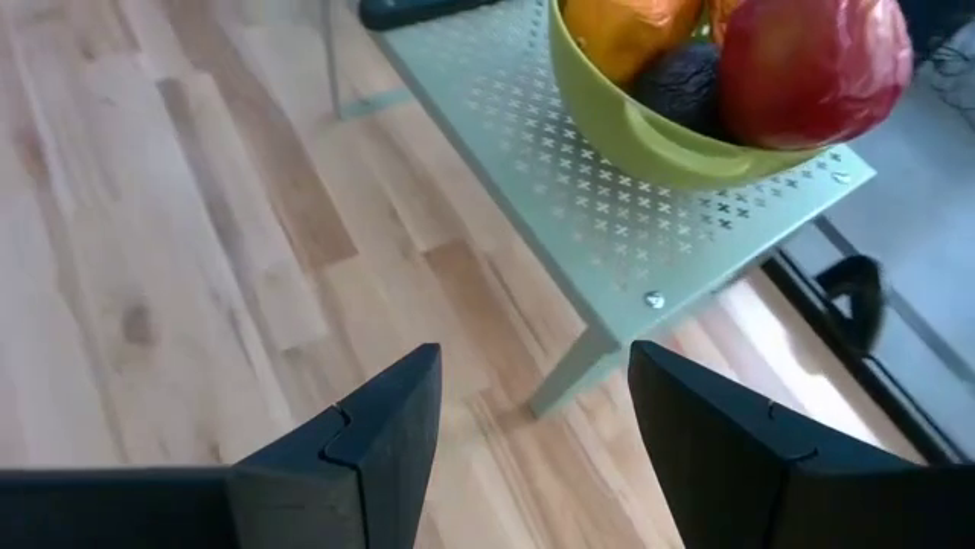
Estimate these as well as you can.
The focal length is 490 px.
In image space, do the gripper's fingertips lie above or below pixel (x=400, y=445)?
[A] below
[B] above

B

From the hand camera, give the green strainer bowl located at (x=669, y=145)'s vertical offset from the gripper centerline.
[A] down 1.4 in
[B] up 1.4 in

B

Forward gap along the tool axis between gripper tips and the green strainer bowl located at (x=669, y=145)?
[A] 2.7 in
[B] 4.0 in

B

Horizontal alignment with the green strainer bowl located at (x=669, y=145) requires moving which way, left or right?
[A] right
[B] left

A

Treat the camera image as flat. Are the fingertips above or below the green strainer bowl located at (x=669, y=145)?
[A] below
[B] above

A

